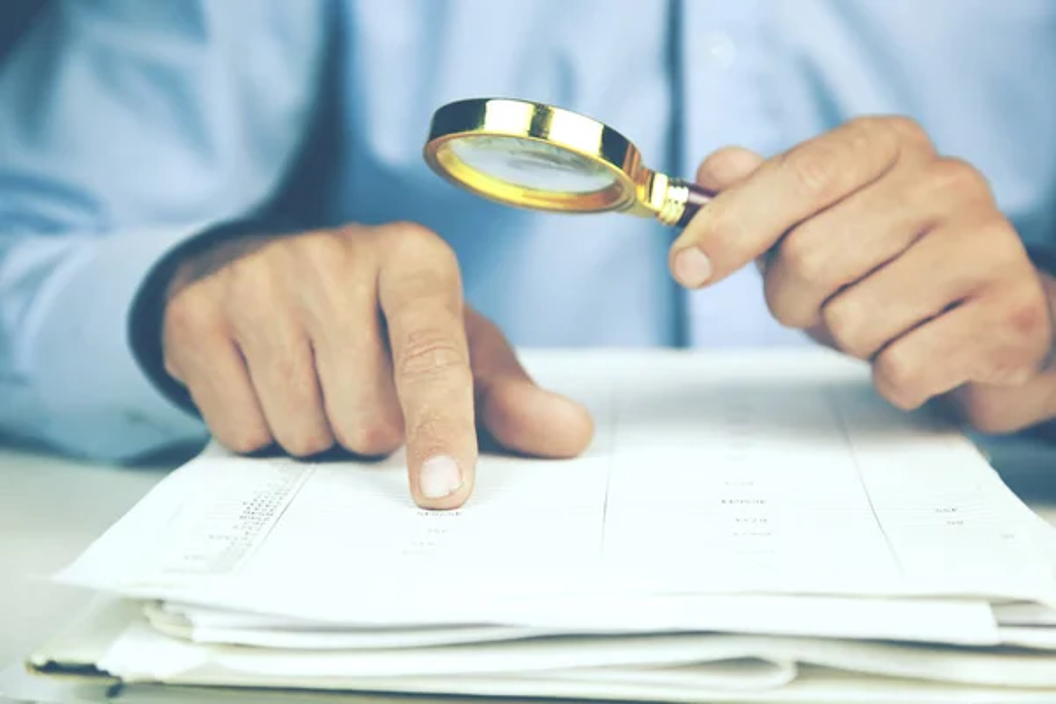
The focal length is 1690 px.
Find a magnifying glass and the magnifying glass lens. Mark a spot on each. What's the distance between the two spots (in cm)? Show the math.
Magnifying glass: at (551, 162), depth ~ 52.2 cm
Magnifying glass lens: at (532, 164), depth ~ 52.9 cm
Gap across the image ~ 0.6 cm
Depth gap = 52.9 - 52.2 = 0.7 cm
Straight-line distance = sqrt(gap across the image**2 + depth gap**2) = sqrt(0.6**2 + 0.7**2) = 0.9 cm
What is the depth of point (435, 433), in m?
0.521
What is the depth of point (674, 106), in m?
0.785
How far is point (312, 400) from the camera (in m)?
0.563
